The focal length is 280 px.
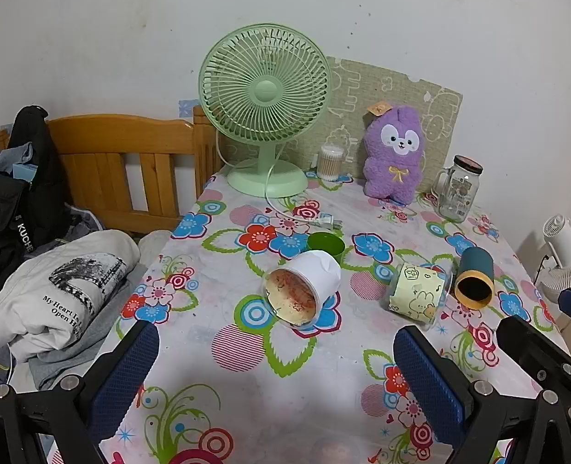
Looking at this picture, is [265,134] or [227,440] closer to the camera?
[227,440]

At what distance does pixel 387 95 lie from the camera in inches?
22.73

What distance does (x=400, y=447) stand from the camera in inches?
7.70

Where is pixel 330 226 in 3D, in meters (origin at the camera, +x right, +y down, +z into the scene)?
(0.079, -0.010, 0.493)

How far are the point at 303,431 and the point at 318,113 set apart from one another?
0.462 meters

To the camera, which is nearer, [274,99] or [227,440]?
[227,440]

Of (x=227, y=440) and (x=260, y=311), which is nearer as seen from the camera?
(x=227, y=440)

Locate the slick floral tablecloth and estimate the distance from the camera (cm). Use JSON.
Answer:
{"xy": [272, 418], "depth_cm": 22.0}

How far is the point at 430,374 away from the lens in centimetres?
7.7

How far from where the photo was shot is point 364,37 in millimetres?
505

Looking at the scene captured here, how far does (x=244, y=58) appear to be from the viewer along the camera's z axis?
380mm

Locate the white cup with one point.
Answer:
[303,289]

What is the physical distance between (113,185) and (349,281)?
72.4cm

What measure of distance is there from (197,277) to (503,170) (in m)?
0.829

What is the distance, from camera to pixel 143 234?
2.690 ft

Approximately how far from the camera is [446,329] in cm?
32.3

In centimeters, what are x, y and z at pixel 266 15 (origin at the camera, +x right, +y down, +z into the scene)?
(-3.6, -48.2, 49.5)

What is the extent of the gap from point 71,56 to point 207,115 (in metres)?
0.579

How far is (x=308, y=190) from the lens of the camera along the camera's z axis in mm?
603
